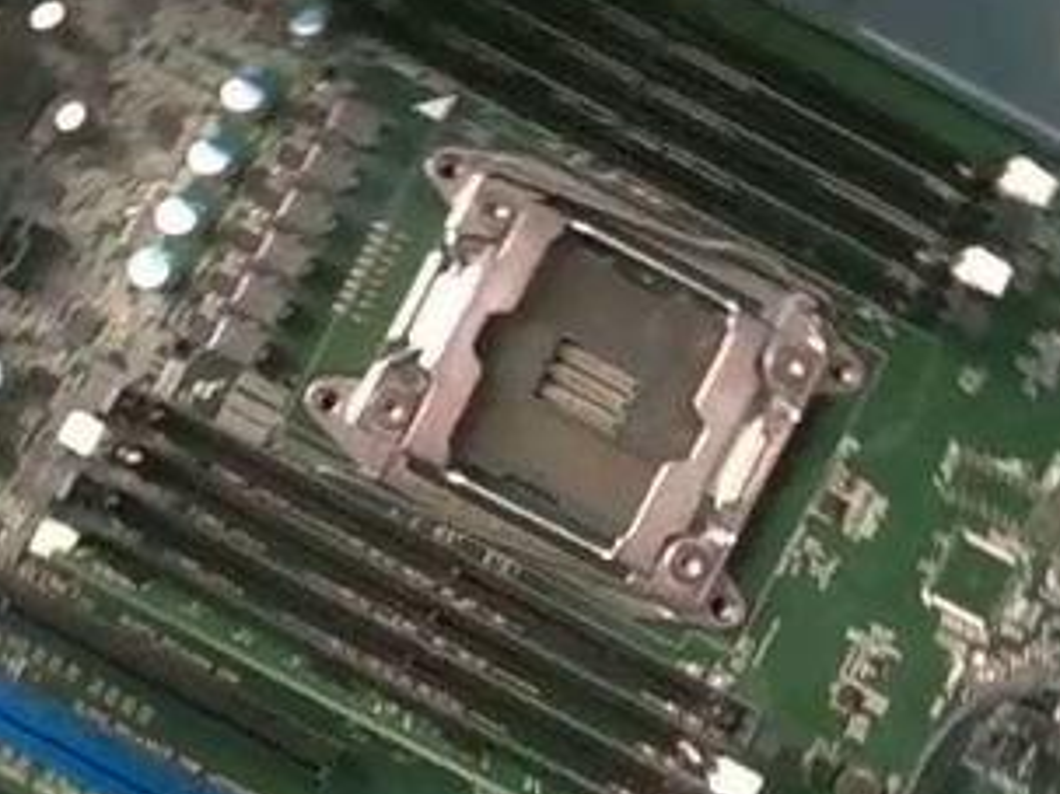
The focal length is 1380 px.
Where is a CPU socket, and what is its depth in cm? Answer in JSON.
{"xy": [603, 383], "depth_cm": 29.3}
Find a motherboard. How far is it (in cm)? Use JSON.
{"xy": [470, 379], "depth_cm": 28.5}
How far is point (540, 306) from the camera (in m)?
0.291
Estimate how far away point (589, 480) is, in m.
0.290
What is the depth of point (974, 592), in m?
0.293
